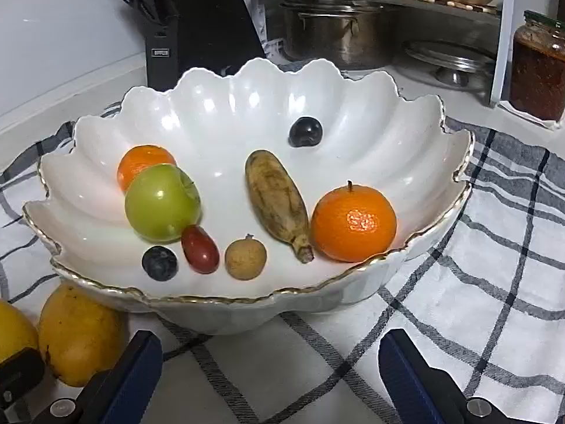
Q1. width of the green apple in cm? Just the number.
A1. 4.6

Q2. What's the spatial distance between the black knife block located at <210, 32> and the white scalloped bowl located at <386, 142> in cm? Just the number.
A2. 29.6

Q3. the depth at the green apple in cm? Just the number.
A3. 20.4

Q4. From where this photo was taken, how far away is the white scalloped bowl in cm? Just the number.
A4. 27.0

